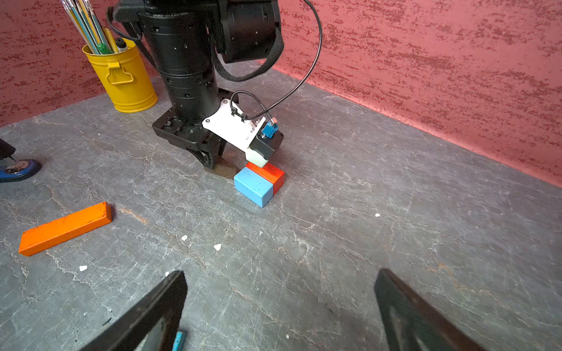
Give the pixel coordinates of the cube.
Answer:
[259,182]

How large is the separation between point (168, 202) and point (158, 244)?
0.206 feet

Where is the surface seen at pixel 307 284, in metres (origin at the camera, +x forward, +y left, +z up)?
(0.240, -0.037, -0.128)

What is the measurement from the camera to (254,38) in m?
0.202

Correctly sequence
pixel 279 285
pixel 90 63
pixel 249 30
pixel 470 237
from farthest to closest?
1. pixel 90 63
2. pixel 470 237
3. pixel 279 285
4. pixel 249 30

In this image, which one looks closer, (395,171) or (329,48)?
(395,171)

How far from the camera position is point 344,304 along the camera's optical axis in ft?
0.750

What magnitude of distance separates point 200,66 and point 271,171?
16.7 cm

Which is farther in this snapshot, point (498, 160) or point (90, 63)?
point (90, 63)

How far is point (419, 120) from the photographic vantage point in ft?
1.581

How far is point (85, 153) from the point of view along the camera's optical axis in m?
0.360

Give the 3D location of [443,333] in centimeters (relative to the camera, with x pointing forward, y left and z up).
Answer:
(6.1, -5.1, -4.7)

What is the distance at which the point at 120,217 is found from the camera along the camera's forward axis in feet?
0.930

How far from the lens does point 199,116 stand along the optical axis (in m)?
0.237

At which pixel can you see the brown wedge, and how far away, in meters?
(224,170), 0.351 meters

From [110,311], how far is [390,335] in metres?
0.275

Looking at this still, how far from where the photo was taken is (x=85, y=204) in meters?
0.294

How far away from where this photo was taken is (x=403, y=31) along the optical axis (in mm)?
410

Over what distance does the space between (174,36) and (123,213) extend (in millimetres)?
244
